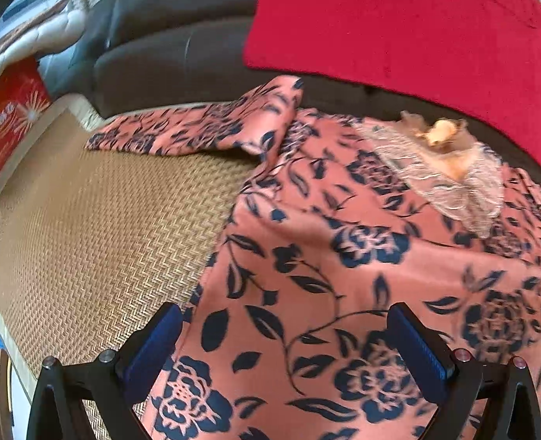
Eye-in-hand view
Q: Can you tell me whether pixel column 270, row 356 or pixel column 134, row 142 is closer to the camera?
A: Pixel column 270, row 356.
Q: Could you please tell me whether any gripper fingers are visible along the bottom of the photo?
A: Yes, dark gripper fingers are visible along the bottom of the photo.
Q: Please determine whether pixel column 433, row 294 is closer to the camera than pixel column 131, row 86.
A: Yes.
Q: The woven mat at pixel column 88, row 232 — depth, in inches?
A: About 8.4 inches.
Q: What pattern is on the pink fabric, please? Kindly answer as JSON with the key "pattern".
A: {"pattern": "dark blue flowers and leafy vines"}
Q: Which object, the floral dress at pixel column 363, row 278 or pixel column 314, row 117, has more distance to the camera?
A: Pixel column 314, row 117.
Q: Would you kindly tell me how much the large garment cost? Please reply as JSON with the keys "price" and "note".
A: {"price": null, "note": "I'm sorry, but the price can't be told from the photo."}
